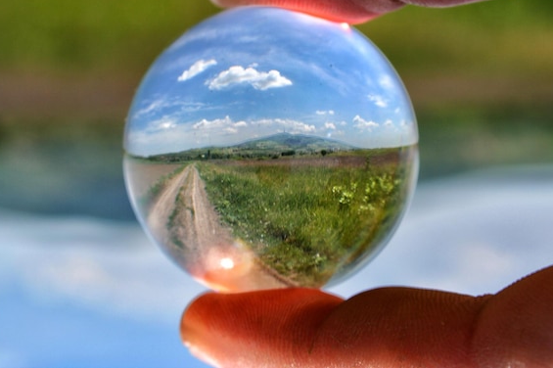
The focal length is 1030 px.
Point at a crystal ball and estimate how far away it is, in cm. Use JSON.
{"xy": [271, 151], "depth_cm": 15.4}
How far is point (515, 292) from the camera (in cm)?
14.7
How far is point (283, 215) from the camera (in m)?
0.157
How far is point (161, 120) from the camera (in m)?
0.159
